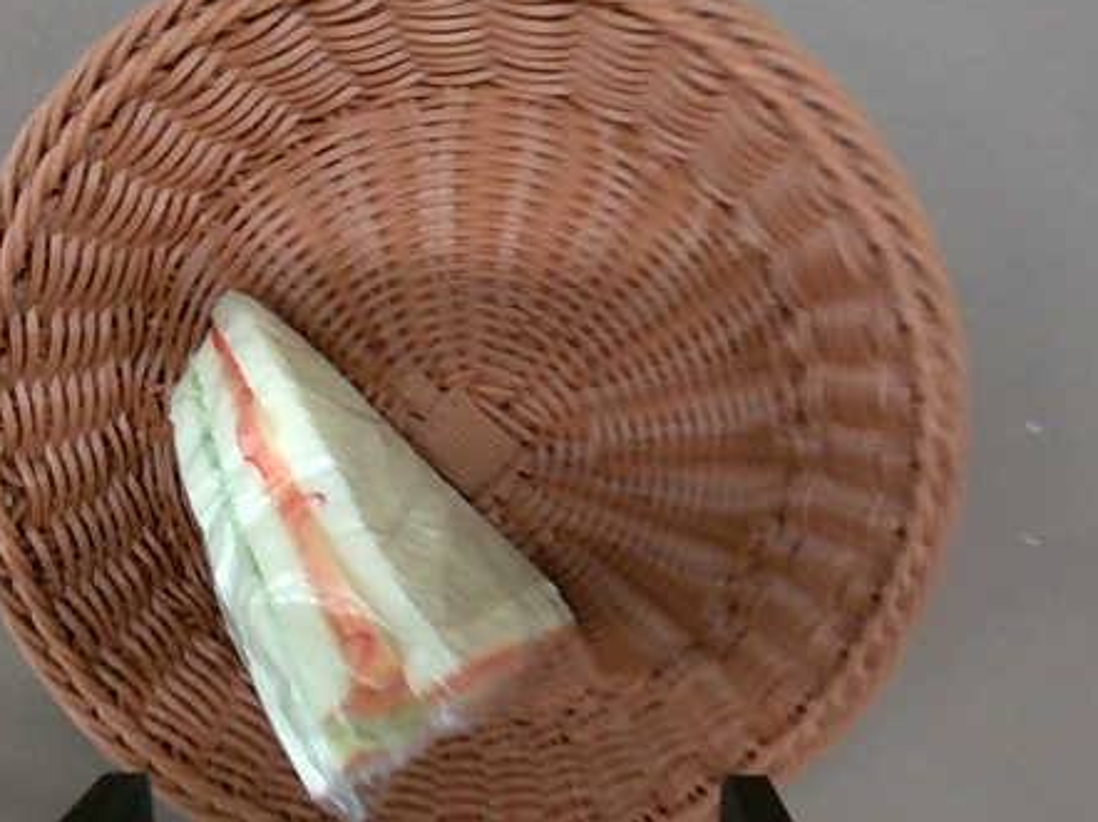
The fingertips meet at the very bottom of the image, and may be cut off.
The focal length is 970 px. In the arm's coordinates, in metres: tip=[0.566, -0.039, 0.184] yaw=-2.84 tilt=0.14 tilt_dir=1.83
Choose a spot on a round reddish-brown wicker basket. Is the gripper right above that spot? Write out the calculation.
Round reddish-brown wicker basket: pixel (758, 244)
Where the gripper would land: (468, 575)
Offset right in the picture ~ 0.087 m
Offset up in the picture ~ 0.078 m
Picture right, in the arm's axes = (cos(yaw), sin(yaw)) = (cos(-2.84), sin(-2.84)) = (-0.955, -0.297)
Picture up, in the arm's axes = (-sin(yaw), cos(yaw)) = (0.297, -0.955)
Move = offset right * picture right + offset up * picture up = 0.087 * (-0.955, -0.297) + 0.078 * (0.297, -0.955) = (-0.060, -0.100) m
Target = tip + move = (0.566, -0.039) + (-0.060, -0.100) = (0.506, -0.139) m
Distance to move = sqrt((-0.060)**2 + (-0.100)**2) = 0.117 m
Lined up (within 0.02 m)? 0.117 >= 0.02, so no
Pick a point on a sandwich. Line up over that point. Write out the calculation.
Sandwich: pixel (366, 555)
Where the gripper would land: (468, 575)
Offset right in the picture ~ -0.025 m
Offset up in the picture ~ 0.011 m
Picture right, in the arm's axes = (cos(yaw), sin(yaw)) = (cos(-2.84), sin(-2.84)) = (-0.955, -0.297)
Picture up, in the arm's axes = (-sin(yaw), cos(yaw)) = (0.297, -0.955)
Move = offset right * picture right + offset up * picture up = -0.025 * (-0.955, -0.297) + 0.011 * (0.297, -0.955) = (0.027, -0.003) m
Target = tip + move = (0.566, -0.039) + (0.027, -0.003) = (0.593, -0.042) m
Distance to move = sqrt(0.027**2 + (-0.003)**2) = 0.027 m
Lined up before moving (within 0.02 m)? 0.027 >= 0.02, so no
